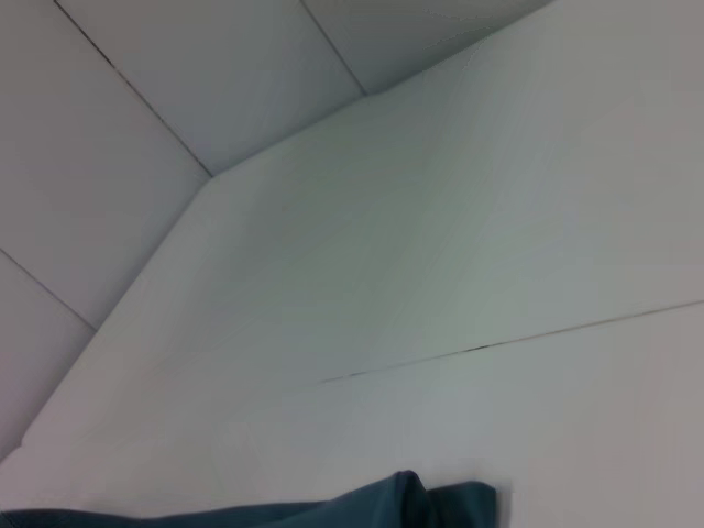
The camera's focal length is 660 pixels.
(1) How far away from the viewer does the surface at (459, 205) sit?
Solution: 626 mm.
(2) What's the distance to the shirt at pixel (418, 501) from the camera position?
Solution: 385 mm.
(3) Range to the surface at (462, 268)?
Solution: 546 mm.
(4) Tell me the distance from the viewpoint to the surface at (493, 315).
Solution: 481 mm.
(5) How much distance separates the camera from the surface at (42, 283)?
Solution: 999 mm.
